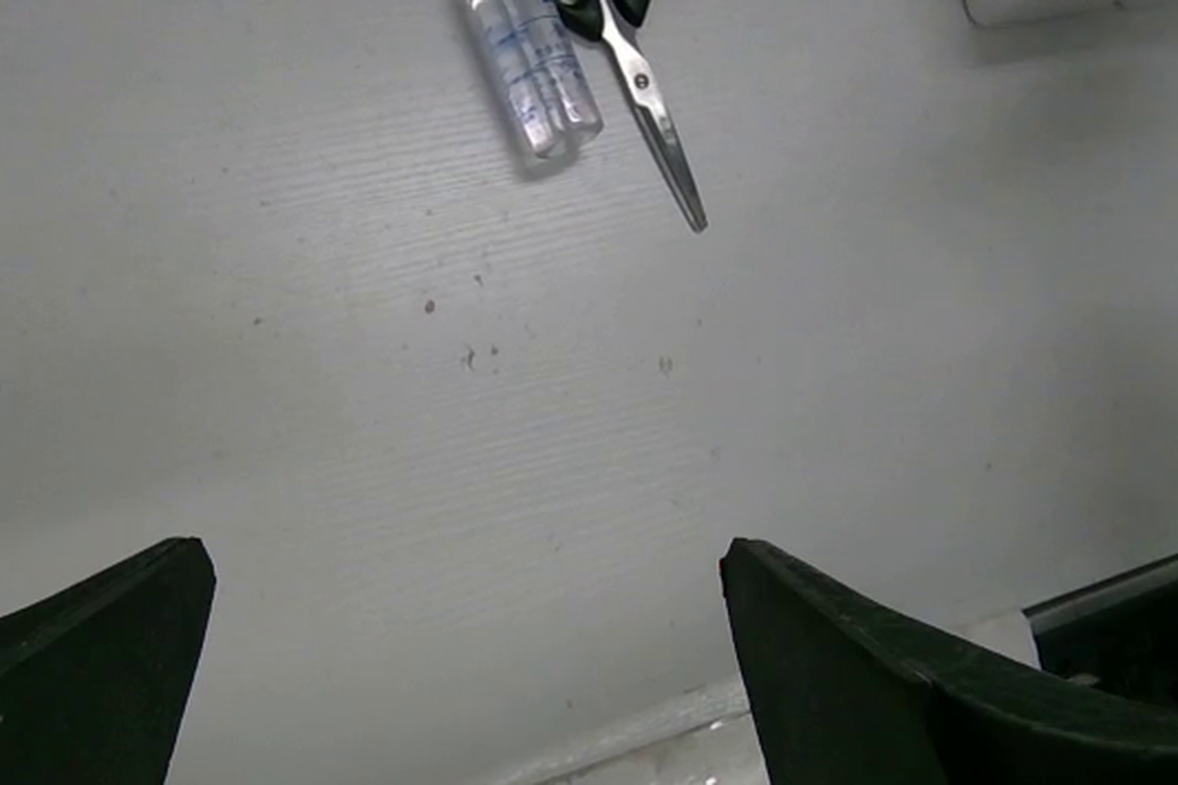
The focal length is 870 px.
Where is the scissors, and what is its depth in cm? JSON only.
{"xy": [609, 7], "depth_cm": 38.5}
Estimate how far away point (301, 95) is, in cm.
35.4
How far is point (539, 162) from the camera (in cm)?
37.7
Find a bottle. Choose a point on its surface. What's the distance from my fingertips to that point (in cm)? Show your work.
Where the fingertips would meet: at (466, 556), depth ≈ 14.9 cm
Bottle: at (526, 47), depth ≈ 35.2 cm
Ahead = object depth − fingertip depth = 35.2 − 14.9 = 20.3 cm
Right of the fingertips ≈ 1.6 cm
Down from the fingertips ≈ -18.6 cm
Distance = √(ahead² + right² + down²) = √(20.3² + 1.6² + (-18.6)²) = 27.6 cm
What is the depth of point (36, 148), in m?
0.328
